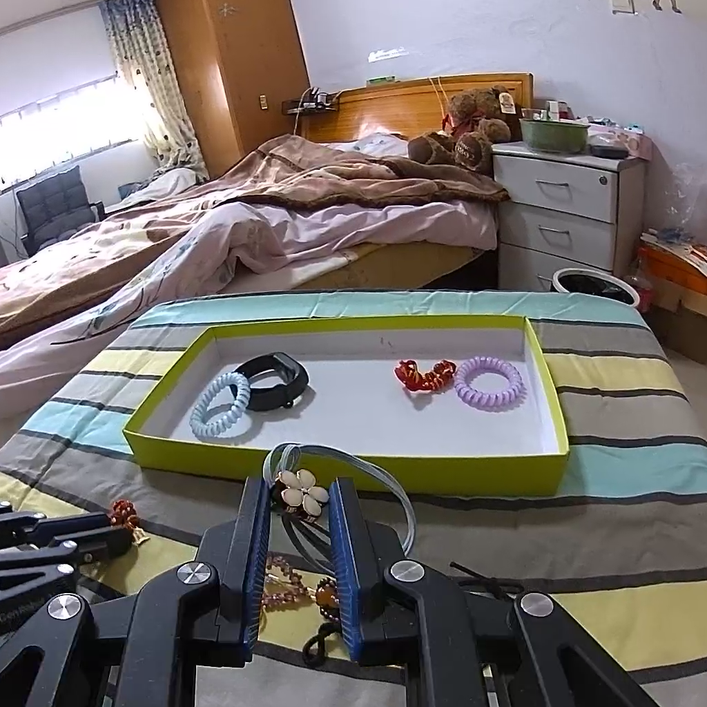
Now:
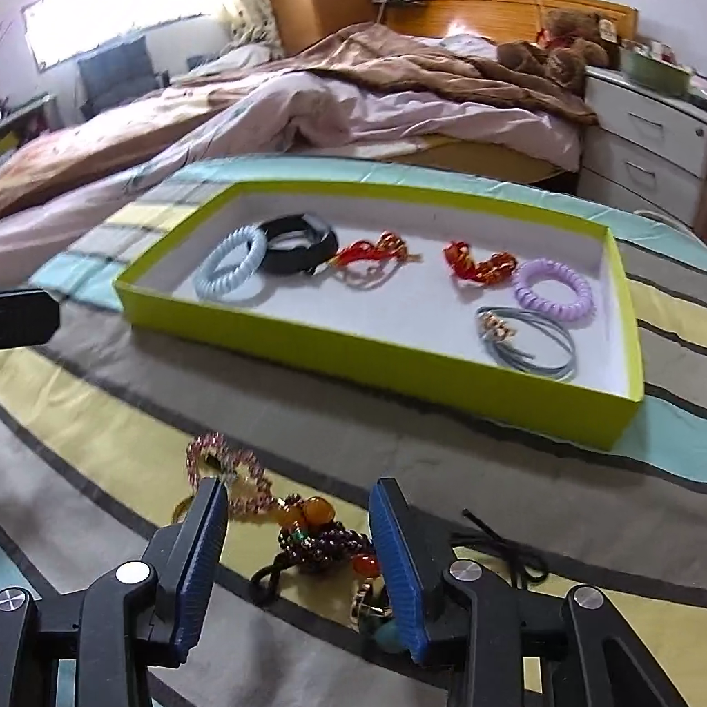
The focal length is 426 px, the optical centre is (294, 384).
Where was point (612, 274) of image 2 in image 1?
[534, 356]
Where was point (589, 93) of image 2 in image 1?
[497, 171]
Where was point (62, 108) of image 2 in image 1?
[4, 241]
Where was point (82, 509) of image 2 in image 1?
hidden
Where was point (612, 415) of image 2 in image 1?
[550, 469]
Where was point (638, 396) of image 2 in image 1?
[565, 449]
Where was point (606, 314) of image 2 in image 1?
[534, 390]
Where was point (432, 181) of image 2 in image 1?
[373, 303]
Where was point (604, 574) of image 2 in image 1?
[570, 583]
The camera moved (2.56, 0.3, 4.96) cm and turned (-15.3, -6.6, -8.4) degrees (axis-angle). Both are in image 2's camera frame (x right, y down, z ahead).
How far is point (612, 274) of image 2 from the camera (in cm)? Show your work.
In image 1: (534, 356)
Lens distortion: too large to triangulate
Depth by eye ≈ 18.4 cm
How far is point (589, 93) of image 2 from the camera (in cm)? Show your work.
In image 1: (497, 171)
Lens distortion: too large to triangulate
Depth by eye ≈ 70.1 cm
